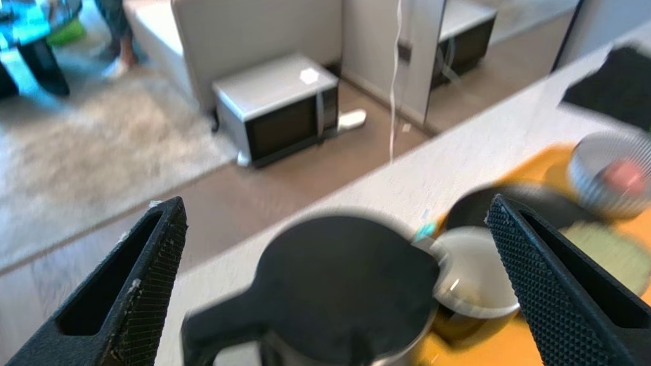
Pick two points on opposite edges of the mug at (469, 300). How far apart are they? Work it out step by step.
Real size ≈ 10.6 cm
Edge pixels: (448, 232), (482, 340)
Apparent size = √((482 - 448)² + (340 - 232)²) = 113 px
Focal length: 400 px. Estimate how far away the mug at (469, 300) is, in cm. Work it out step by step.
Distance = focal length × real size / apparent size = 400 × 10.6 / 113 = 37.5 cm
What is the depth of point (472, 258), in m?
0.383
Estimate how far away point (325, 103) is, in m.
1.872
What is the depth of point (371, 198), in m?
0.540
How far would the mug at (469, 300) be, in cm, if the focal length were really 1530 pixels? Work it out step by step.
Distance = focal length × real size / apparent size = 1530 × 10.6 / 113 = 143.5 cm
